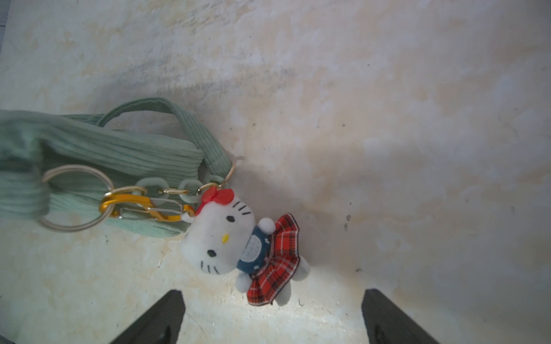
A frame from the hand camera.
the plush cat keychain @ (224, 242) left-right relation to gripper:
left
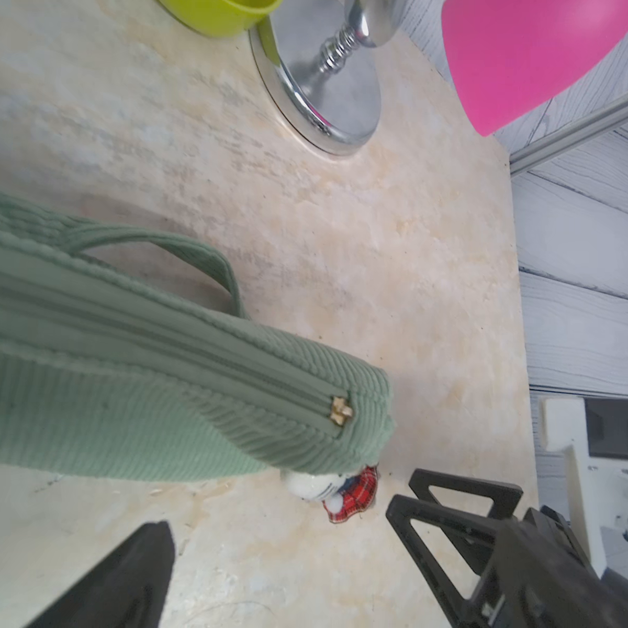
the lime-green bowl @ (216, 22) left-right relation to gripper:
left
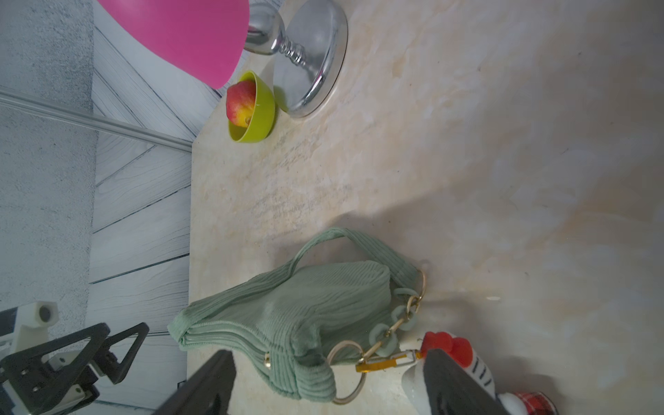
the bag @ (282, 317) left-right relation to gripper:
left
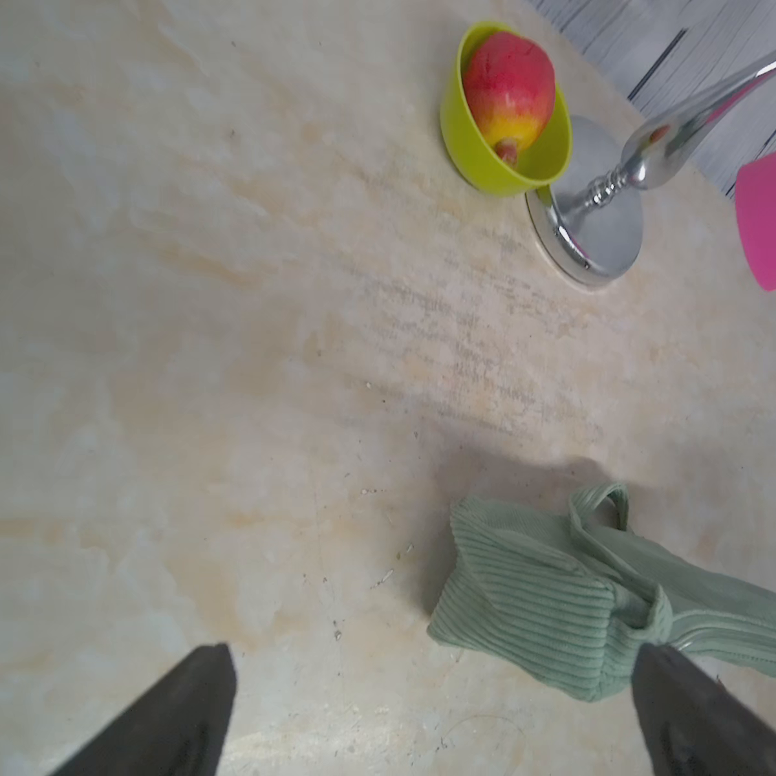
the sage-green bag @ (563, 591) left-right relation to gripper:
right
